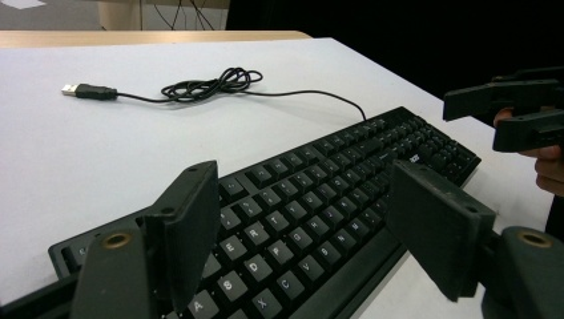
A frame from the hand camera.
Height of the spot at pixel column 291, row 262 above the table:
1.7 centimeters.
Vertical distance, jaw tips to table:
10.2 centimeters.
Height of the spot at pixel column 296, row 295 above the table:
2.0 centimeters.
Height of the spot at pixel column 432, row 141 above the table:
1.9 centimeters.
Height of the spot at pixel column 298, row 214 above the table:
2.2 centimeters.
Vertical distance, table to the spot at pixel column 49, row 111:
0.0 centimeters.
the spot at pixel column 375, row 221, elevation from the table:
2.1 centimeters.
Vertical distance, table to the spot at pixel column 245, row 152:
0.0 centimeters.
